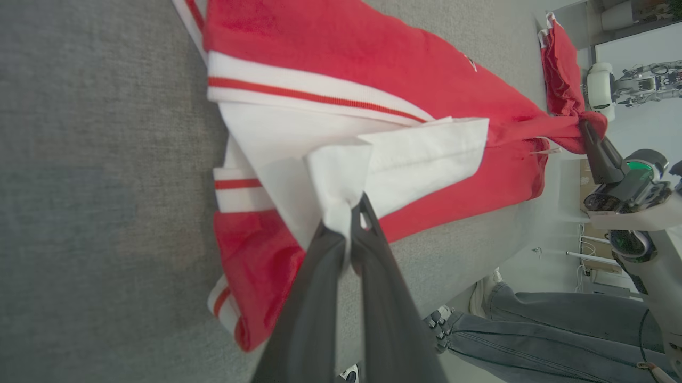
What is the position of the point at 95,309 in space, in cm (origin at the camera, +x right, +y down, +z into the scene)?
(-9.2, 4.8, 9.2)

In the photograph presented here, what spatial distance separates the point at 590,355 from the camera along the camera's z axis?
48.7 centimetres

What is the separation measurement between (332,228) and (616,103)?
3787 millimetres

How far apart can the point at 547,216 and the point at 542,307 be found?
0.50m

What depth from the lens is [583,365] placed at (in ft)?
1.59

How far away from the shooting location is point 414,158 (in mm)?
129

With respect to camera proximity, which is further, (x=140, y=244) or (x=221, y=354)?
(x=221, y=354)

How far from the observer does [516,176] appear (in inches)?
12.21

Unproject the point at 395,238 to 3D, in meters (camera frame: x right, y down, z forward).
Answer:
(0.038, 0.038, 0.179)

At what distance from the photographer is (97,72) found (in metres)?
0.09

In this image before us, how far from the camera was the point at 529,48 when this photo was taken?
1.236 feet

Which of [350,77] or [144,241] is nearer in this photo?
[144,241]

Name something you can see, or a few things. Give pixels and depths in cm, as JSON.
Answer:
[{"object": "garment", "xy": [373, 64], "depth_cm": 14.8}]

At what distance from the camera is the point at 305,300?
0.06m

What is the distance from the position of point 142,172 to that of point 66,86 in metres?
0.04

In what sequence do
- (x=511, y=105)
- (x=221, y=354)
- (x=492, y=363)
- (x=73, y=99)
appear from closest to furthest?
(x=73, y=99) → (x=221, y=354) → (x=511, y=105) → (x=492, y=363)

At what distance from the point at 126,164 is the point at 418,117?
0.16 meters

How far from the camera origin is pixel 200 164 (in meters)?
0.11
